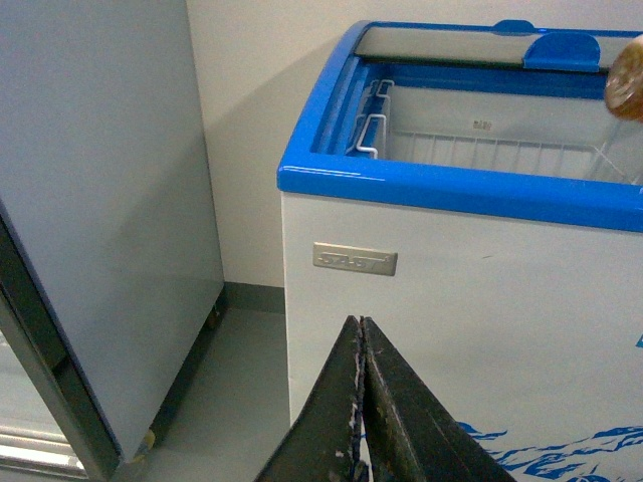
Prompt: Check the photo: how much farther is point <362, 74> than point <558, 263> in centimeters? Reply in plain English.
Response: I'd say 18.4 centimetres.

Prompt: Check the photo: how much farther is point <564, 140> than point <363, 224> in centimeters? Reply in plain English.
Response: I'd say 39.8 centimetres.

Prompt: Check the photo: how much farther is point <586, 174> than point <373, 426> in centimeters? Reply in plain English.
Response: I'd say 65.8 centimetres.

